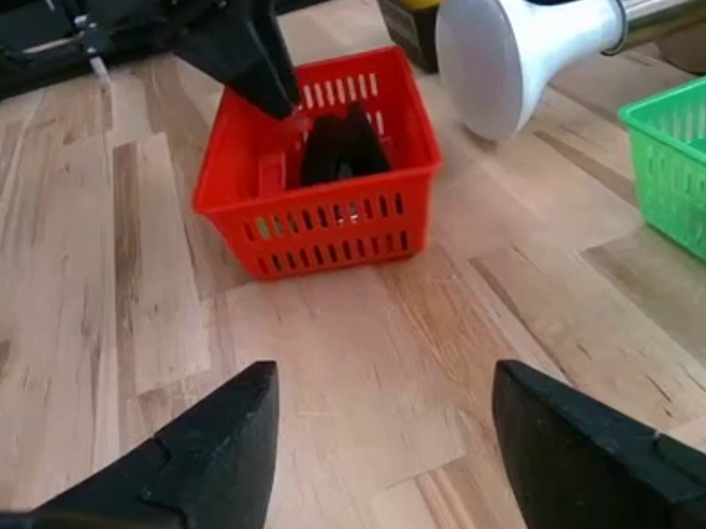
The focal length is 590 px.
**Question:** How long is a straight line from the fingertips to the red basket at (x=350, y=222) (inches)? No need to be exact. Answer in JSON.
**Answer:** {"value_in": 7}

